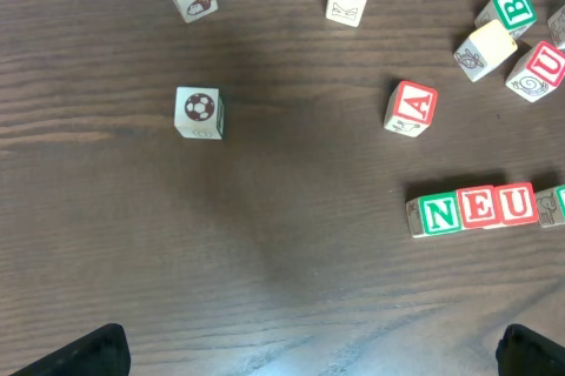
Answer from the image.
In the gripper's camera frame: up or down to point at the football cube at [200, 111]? Up
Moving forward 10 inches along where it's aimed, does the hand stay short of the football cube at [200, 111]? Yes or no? No
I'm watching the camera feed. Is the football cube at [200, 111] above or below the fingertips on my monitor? Above
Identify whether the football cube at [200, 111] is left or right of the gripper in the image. Left
